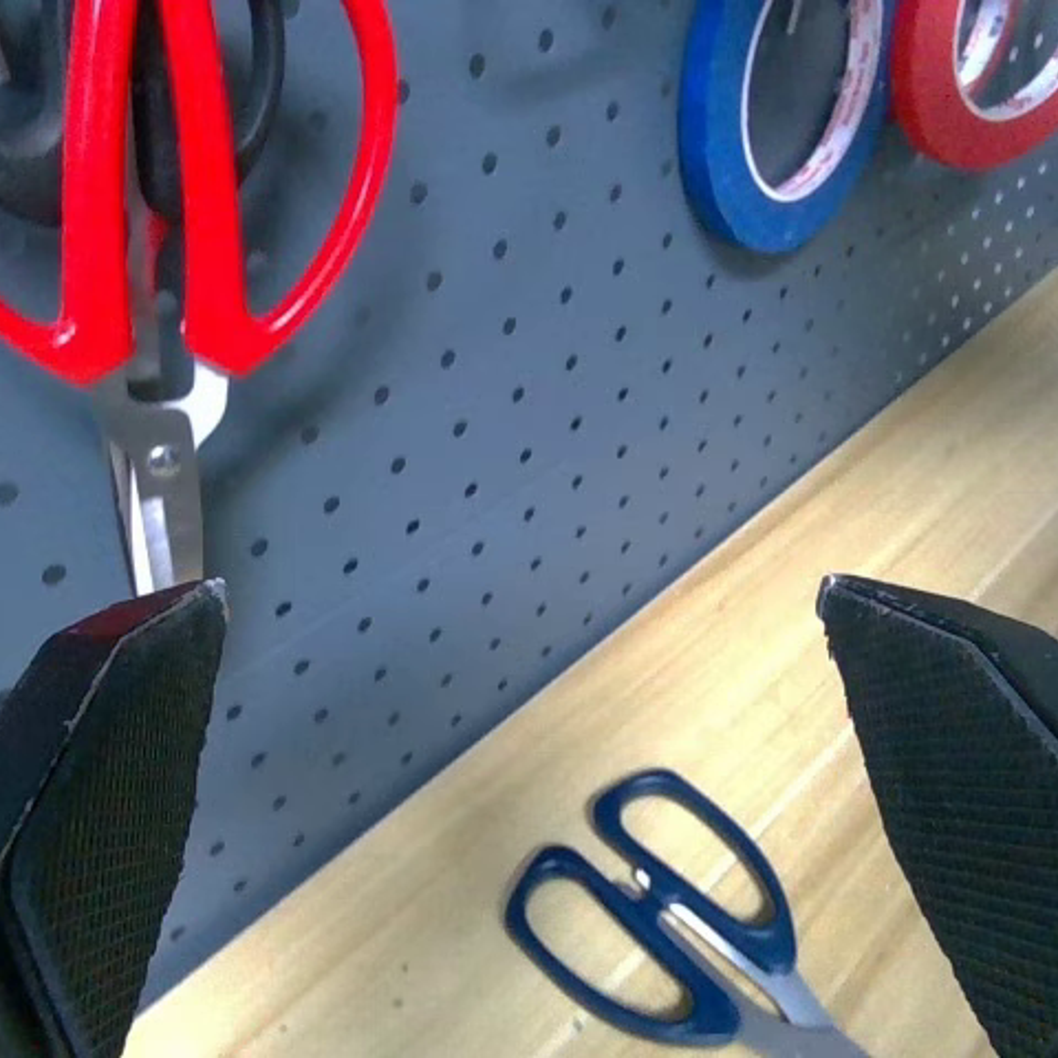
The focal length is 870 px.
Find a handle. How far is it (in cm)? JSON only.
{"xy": [765, 942], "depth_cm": 26.3}
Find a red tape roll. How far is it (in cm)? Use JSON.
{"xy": [962, 133], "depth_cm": 32.5}
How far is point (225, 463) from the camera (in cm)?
22.1
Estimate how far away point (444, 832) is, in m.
0.321
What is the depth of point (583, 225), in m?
0.264
